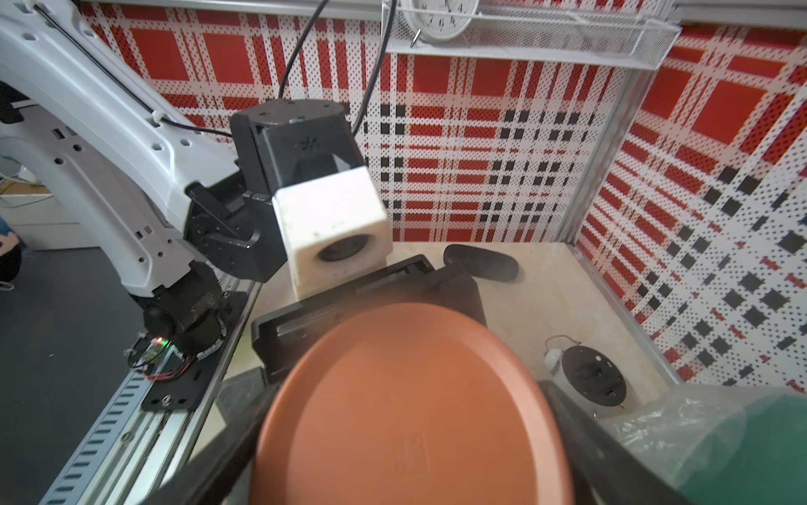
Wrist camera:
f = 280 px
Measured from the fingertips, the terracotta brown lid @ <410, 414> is 0.6 in away.
